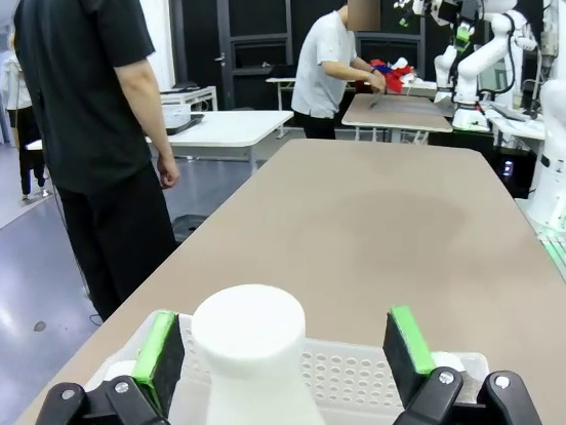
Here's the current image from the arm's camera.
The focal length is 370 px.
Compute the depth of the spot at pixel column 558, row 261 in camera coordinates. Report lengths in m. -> It's roughly 0.698 meters from the lens.
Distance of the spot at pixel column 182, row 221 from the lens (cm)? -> Roughly 168.9 centimeters.
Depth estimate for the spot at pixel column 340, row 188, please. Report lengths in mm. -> Somewhere near 765 millimeters.
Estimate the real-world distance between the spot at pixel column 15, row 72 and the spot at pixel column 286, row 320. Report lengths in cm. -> Roughly 394.5 centimeters in a straight line.
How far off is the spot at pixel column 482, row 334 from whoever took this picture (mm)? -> Roughly 359 millimeters.
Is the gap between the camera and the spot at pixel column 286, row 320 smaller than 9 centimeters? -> no
